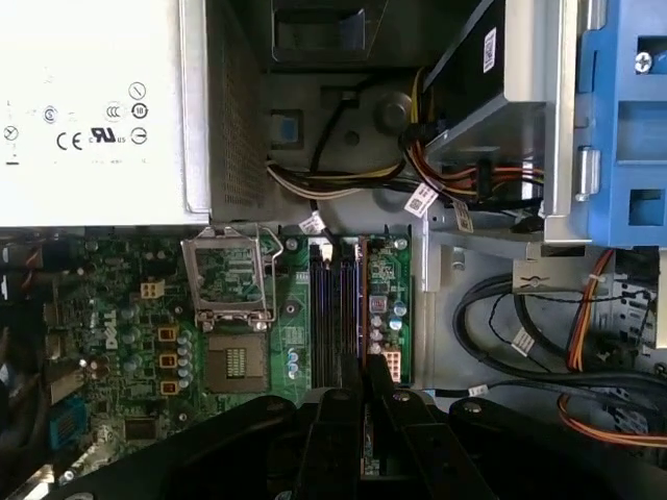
| grip width for the processor socket | 40 mm |
| sensor-to-silver power supply distance | 125 mm |
| depth to the processor socket | 278 mm |
